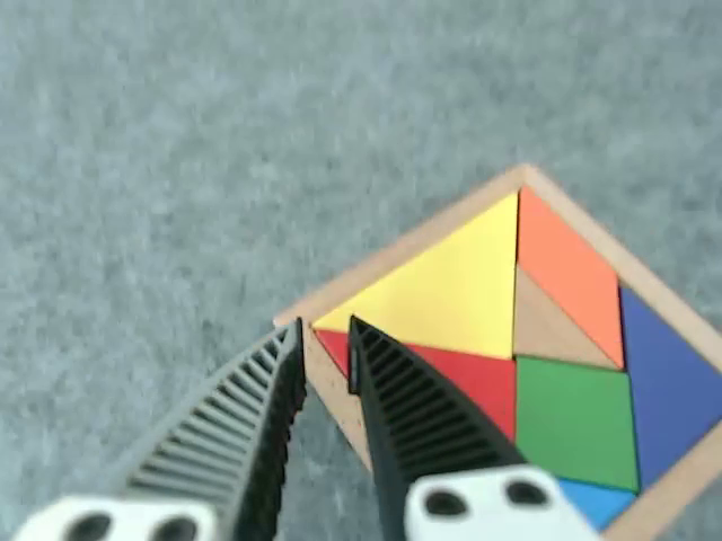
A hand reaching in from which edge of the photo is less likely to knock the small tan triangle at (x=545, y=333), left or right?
left

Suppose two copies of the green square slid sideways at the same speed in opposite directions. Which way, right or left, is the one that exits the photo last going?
left

